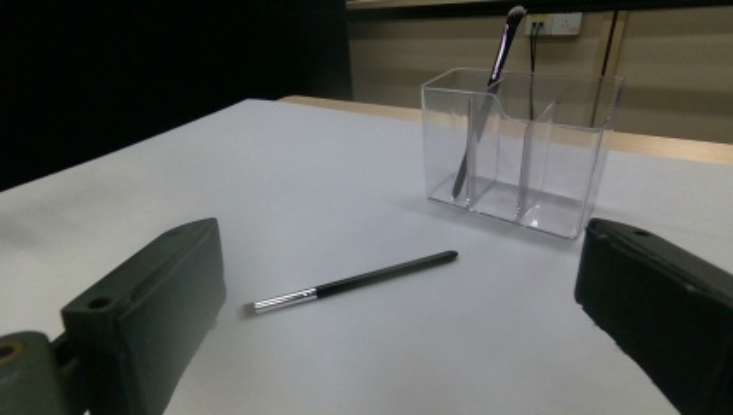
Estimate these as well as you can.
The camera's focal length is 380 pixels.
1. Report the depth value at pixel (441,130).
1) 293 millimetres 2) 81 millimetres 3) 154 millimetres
1) 293 millimetres
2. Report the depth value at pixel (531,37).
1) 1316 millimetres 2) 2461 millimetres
1) 1316 millimetres
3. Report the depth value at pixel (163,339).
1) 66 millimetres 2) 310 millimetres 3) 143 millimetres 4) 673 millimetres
1) 66 millimetres
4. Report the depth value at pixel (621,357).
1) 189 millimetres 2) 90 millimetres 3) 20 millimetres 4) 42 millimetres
1) 189 millimetres
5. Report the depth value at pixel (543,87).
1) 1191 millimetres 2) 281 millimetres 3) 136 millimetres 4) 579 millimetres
2) 281 millimetres
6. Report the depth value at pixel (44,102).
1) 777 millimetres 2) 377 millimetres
1) 777 millimetres
